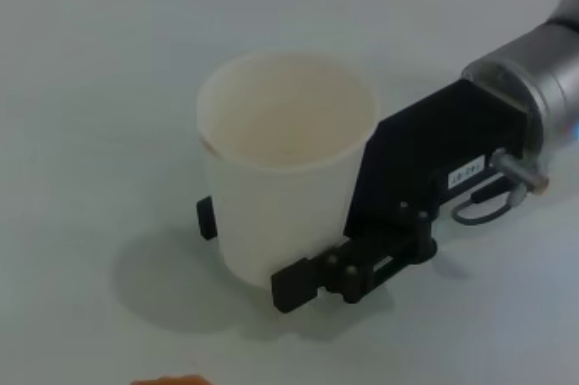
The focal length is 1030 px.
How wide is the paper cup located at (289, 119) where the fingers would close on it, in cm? 6.3 cm
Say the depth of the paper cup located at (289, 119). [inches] 16.7 in
